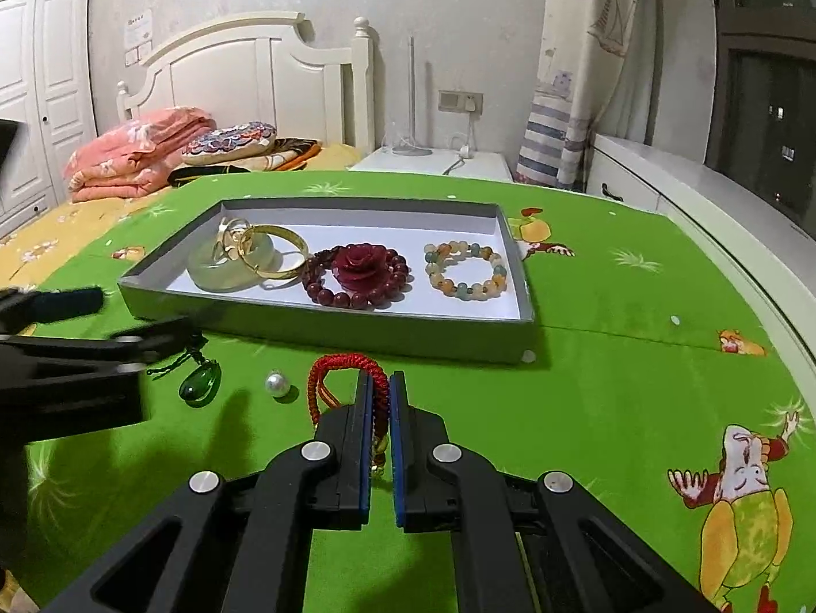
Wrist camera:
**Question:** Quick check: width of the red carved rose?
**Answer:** 0.040 m.

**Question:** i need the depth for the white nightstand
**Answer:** 1.120 m.

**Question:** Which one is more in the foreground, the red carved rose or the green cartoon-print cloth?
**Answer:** The green cartoon-print cloth.

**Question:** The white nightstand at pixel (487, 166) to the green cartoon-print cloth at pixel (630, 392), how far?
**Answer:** 1.099 m.

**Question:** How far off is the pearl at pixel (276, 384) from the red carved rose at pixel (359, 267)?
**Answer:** 0.105 m.

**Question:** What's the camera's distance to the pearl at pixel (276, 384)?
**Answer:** 0.176 m.

